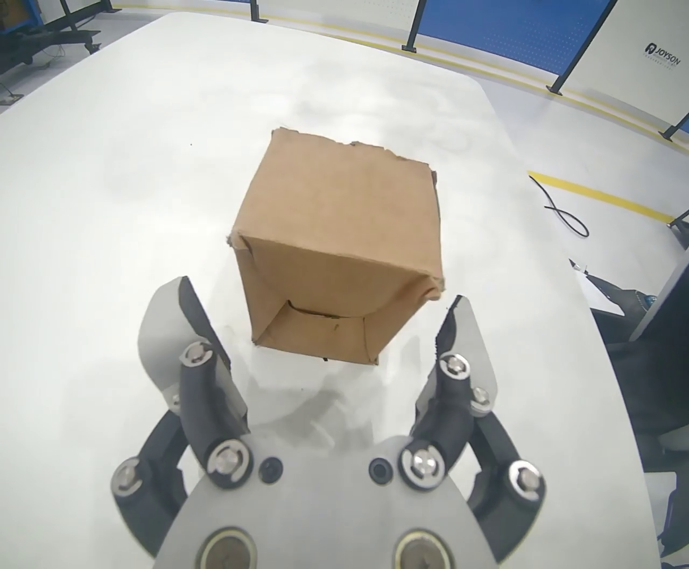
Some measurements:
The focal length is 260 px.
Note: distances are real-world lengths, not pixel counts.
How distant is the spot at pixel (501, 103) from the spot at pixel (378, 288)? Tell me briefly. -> That's roughly 265.3 cm.
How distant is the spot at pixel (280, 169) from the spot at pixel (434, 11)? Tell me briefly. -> That's roughly 320.6 cm.
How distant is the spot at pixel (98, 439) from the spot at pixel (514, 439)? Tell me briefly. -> That's roughly 22.0 cm.
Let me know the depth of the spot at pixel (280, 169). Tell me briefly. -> 10.5 cm.
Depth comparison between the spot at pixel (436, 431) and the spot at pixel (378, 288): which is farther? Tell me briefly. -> The more distant is the spot at pixel (378, 288).
